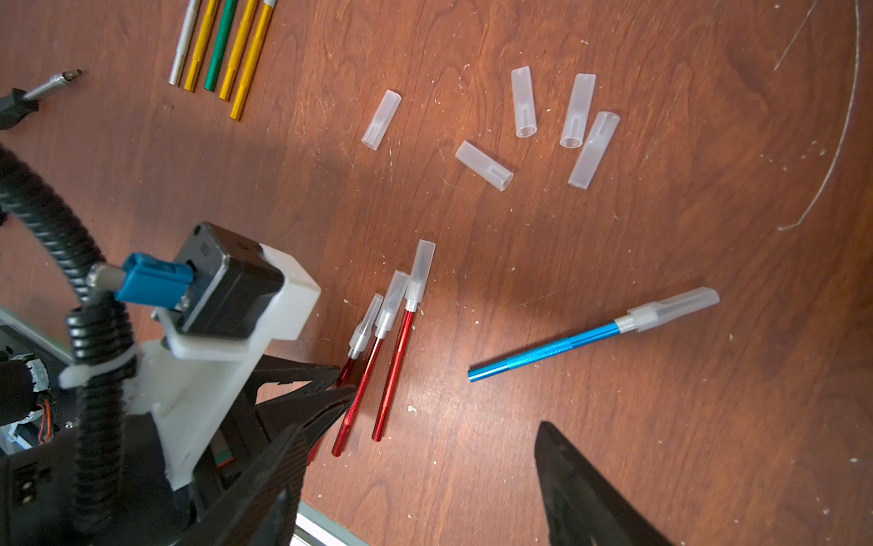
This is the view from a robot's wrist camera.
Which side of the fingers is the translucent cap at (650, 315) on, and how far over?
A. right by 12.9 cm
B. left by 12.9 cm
A.
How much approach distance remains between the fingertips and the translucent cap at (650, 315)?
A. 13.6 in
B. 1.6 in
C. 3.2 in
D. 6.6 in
C.
